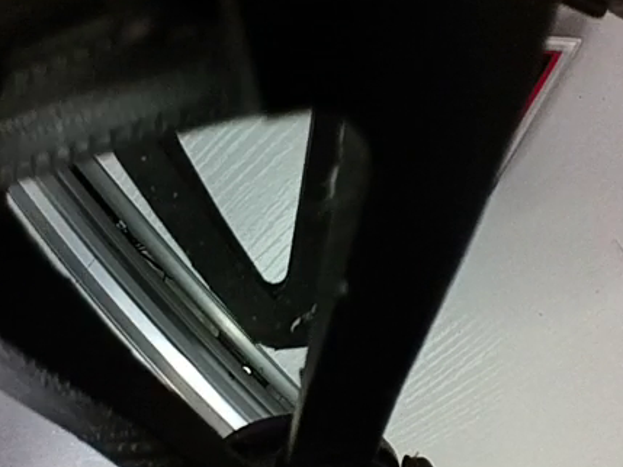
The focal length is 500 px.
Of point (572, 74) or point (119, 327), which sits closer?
point (572, 74)

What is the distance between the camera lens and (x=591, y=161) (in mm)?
170

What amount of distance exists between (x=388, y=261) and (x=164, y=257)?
19.7cm

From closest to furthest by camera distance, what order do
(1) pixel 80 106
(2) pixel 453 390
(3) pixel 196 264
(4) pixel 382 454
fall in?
(1) pixel 80 106 → (4) pixel 382 454 → (3) pixel 196 264 → (2) pixel 453 390

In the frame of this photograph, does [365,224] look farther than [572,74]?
No

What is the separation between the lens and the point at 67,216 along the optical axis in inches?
8.56

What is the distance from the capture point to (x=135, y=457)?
53 millimetres

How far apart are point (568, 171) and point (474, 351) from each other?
8.3 centimetres

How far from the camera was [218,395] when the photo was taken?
0.22m

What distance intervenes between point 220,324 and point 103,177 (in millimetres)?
87

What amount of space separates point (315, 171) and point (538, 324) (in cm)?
13.3

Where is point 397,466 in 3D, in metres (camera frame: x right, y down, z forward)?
(0.017, 0.045, 0.088)

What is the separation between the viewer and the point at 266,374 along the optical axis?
222 mm

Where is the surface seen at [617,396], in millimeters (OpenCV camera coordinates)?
(139, 73, 188)

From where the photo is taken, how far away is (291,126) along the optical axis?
0.19m

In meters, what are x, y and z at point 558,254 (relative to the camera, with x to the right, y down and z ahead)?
(0.098, 0.008, 0.181)

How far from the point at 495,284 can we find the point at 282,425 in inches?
5.21

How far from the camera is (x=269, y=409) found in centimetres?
22.2

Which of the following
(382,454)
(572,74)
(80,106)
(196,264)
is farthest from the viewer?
(572,74)

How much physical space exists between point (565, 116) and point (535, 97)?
0.01m

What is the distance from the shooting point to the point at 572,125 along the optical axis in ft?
0.55

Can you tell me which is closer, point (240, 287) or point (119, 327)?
point (240, 287)

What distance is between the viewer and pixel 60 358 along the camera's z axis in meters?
0.04
